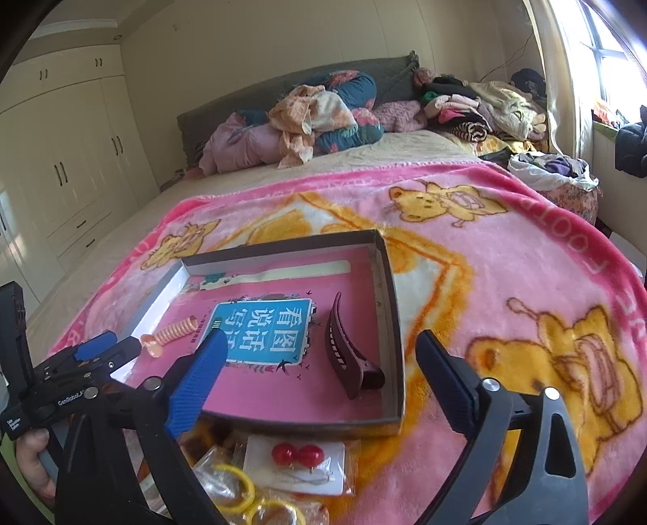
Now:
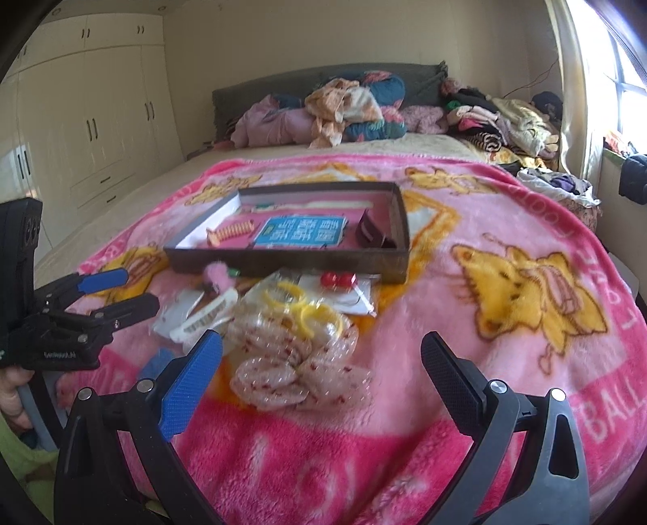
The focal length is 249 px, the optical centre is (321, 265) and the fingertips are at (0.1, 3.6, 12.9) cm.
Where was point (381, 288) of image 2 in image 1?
[361, 449]
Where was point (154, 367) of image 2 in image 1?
out of view
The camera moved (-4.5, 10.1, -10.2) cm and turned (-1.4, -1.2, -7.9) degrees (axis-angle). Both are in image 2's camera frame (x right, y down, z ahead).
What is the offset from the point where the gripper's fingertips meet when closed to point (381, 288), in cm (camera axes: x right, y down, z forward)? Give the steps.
Same point in image 1: (361, 449)
Lens distortion: too large to triangulate
Depth ≈ 23.6 cm
Right of the camera ≈ 5.8 cm
Down from the camera ≈ 2.3 cm
From the fingertips = (right, down, depth) − fingertips = (5.8, 2.3, 23.6) − (0.1, 3.6, 12.9) = (5.7, -1.3, 10.7) cm
Would the fingertips close on that exact spot? no
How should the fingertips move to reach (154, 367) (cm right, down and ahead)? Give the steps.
Same point in image 1: out of view, so can't triangulate
Depth ≈ 15.7 cm
Right of the camera ≈ -13.6 cm
Down from the camera ≈ 8.4 cm
From the fingertips = (right, down, depth) − fingertips = (-13.6, 8.4, 15.7) − (0.1, 3.6, 12.9) = (-13.7, 4.8, 2.8) cm
Would the fingertips close on that exact spot? no
